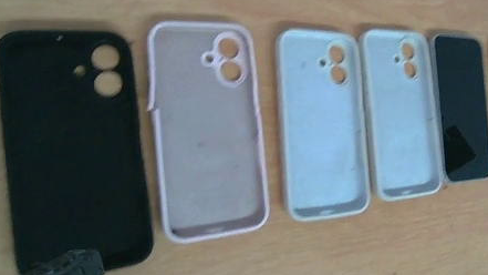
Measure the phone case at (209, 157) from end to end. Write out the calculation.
Physical size: about 15.3 cm
Edges: (196, 22), (217, 237)
Size in pixels = sqrt((217 - 196)^2 + (237 - 22)^2) = 216 px
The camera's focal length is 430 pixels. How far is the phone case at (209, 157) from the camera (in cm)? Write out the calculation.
Distance = focal length * physical size / size in pixels = 430 * 15.3 / 216 = 30.5 cm
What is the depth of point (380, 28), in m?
0.40
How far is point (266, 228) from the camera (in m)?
0.33
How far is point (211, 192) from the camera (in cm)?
30.6
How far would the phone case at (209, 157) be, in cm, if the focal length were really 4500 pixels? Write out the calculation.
Distance = focal length * physical size / size in pixels = 4500 * 15.3 / 216 = 318.8 cm
